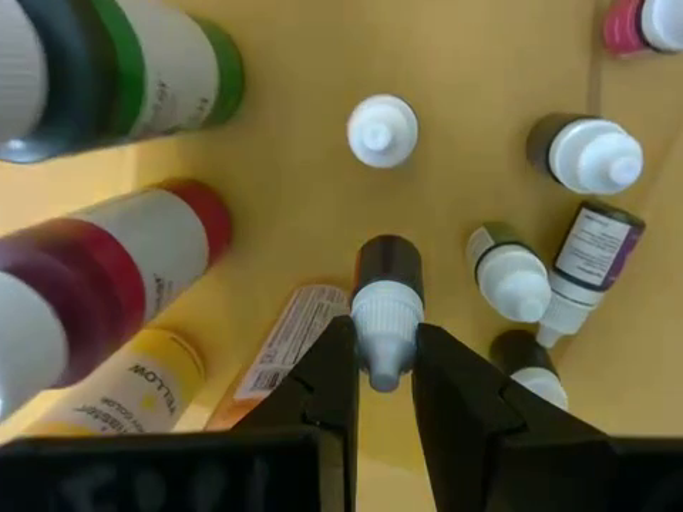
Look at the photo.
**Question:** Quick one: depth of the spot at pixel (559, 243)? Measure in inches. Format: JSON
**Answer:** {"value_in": 6.0}

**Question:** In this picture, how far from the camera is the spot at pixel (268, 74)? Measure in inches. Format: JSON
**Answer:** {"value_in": 5.8}

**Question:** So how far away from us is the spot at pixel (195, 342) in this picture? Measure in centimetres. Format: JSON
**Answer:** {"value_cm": 18.6}

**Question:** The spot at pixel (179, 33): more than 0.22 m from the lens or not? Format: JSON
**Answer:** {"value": false}

